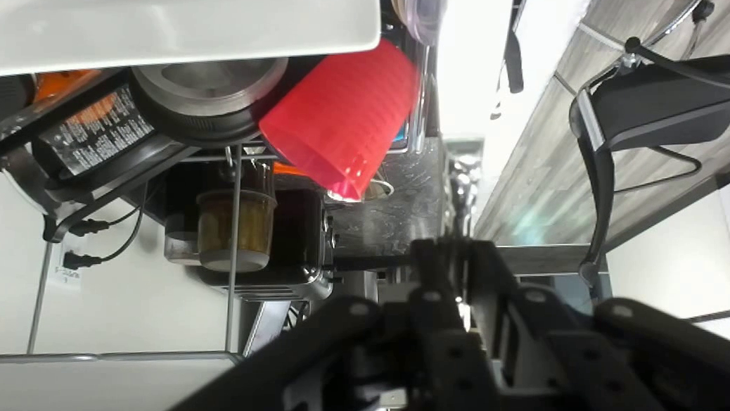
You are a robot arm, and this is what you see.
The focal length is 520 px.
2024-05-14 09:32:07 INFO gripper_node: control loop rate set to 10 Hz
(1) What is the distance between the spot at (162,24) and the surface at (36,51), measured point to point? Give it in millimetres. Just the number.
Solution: 49
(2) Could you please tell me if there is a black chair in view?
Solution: Yes, part of a black chair is visible on the right.
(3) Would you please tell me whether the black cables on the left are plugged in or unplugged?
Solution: The black cables on the left appear to be plugged into a white wall outlet.
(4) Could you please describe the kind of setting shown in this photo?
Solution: It is a cluttered indoor space with a rack of household items and a wood-look floor.
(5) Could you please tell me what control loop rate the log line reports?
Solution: 10 Hz
